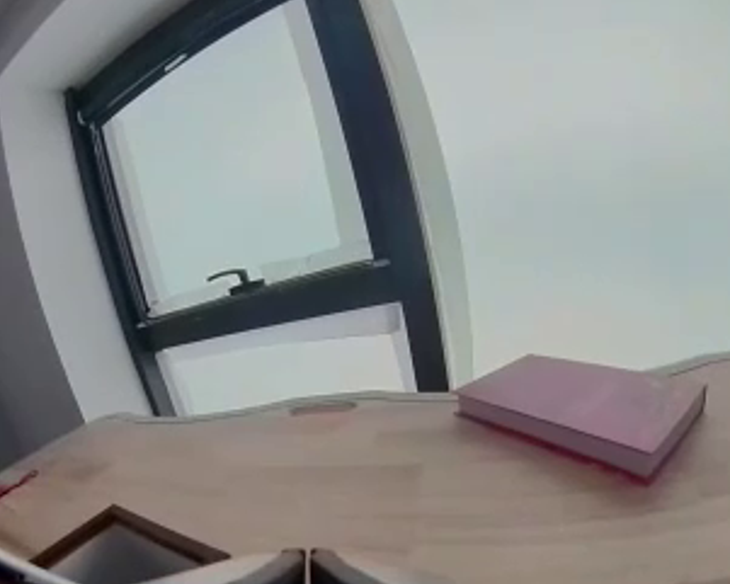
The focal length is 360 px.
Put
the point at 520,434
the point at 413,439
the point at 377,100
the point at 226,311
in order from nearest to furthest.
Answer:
the point at 520,434 → the point at 413,439 → the point at 377,100 → the point at 226,311

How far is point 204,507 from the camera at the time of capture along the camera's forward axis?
1.059 feet

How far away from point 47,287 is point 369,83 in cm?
98.2

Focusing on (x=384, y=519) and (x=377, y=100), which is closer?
(x=384, y=519)

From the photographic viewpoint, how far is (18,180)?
2.552 ft

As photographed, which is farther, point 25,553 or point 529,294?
point 529,294

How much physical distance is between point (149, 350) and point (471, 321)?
100.4cm

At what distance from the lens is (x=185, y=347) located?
109.2 cm

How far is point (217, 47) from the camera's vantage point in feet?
3.00

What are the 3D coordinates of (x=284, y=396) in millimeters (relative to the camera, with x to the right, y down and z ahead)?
(-234, 305, 1029)

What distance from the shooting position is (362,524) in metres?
0.27

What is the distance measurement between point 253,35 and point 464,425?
105.0 centimetres

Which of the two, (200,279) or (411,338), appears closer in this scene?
(411,338)

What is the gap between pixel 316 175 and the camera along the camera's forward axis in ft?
3.03

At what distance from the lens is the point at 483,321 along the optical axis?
88.3 cm

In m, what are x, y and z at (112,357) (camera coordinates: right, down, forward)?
(-0.789, 0.179, 0.974)

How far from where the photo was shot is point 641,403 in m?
0.32

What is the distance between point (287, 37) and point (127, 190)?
2.232 feet

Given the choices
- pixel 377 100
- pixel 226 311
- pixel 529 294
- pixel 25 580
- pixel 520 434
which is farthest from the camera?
pixel 226 311

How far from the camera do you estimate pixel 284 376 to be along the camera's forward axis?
101.8cm

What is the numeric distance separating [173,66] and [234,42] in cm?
18.4

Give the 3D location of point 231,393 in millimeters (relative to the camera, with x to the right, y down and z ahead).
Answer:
(-423, 317, 1078)

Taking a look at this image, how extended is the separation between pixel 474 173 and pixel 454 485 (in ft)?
2.36
